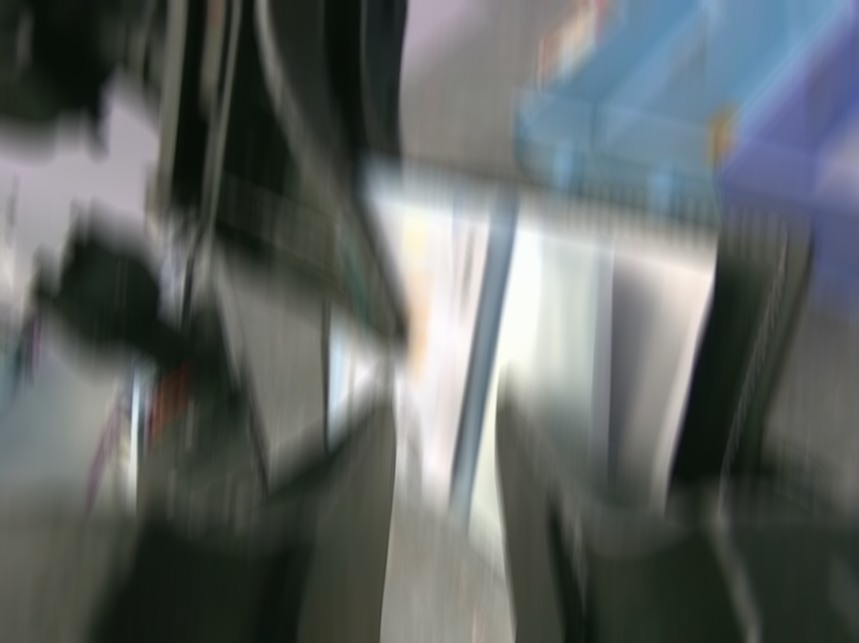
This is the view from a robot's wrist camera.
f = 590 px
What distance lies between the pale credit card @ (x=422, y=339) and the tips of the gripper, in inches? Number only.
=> 1.1
